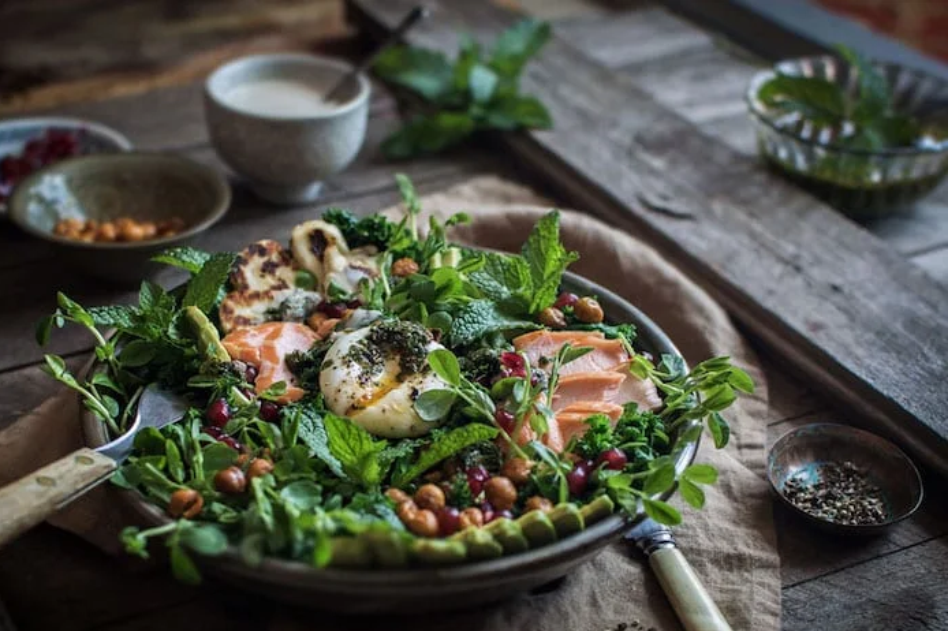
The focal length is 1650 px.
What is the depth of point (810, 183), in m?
1.029
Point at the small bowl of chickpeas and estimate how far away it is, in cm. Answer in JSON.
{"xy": [119, 209], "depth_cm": 99.4}
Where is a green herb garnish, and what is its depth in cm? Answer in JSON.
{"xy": [465, 89], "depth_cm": 109.5}
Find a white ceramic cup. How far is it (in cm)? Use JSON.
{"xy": [283, 134], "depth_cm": 97.5}
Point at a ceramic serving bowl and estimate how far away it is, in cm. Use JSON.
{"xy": [425, 579], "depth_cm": 70.3}
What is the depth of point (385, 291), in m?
0.840
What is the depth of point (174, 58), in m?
1.359
